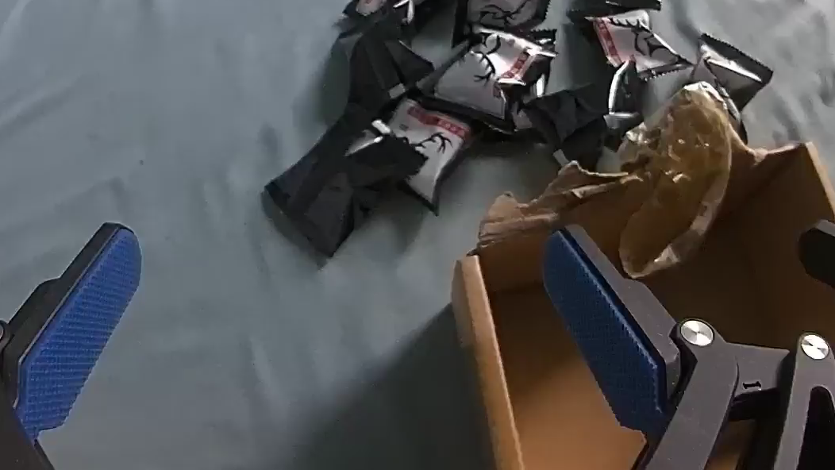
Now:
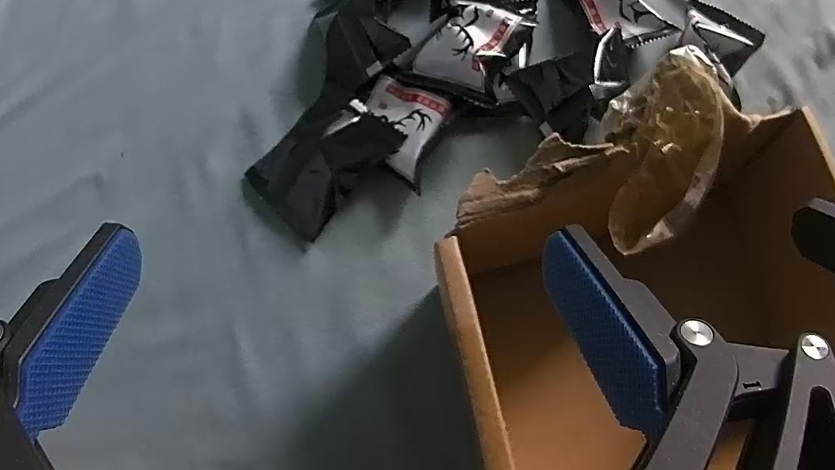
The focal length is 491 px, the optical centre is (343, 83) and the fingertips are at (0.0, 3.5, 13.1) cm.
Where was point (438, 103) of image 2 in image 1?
[458, 127]
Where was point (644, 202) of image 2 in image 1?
[654, 228]
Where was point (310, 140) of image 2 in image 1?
[332, 159]
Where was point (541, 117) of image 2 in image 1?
[556, 145]
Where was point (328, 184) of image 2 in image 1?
[349, 201]
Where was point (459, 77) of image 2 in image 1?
[480, 103]
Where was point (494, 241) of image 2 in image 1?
[512, 261]
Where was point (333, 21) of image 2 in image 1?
[358, 42]
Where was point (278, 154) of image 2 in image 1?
[299, 170]
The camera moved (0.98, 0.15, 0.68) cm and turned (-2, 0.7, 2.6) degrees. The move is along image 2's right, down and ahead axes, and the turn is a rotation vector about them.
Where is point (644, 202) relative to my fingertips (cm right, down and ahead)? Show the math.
In image 1: (654, 228)
Lens distortion: too large to triangulate
Estimated depth ≈ 14.9 cm
Right of the camera ≈ 10.9 cm
Down from the camera ≈ 4.3 cm
From the fingertips = (right, down, depth) − fingertips = (10.9, 4.3, 14.9) − (0.0, 3.5, 13.1) = (10.9, 0.8, 1.8) cm
Would the fingertips close on that exact spot? no
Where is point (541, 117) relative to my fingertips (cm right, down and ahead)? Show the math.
In image 1: (556, 145)
Lens distortion: too large to triangulate
Estimated depth ≈ 23.3 cm
Right of the camera ≈ 10.0 cm
Down from the camera ≈ 1.7 cm
From the fingertips = (right, down, depth) − fingertips = (10.0, 1.7, 23.3) − (0.0, 3.5, 13.1) = (10.0, -1.8, 10.2) cm
Would the fingertips close on that exact spot? no
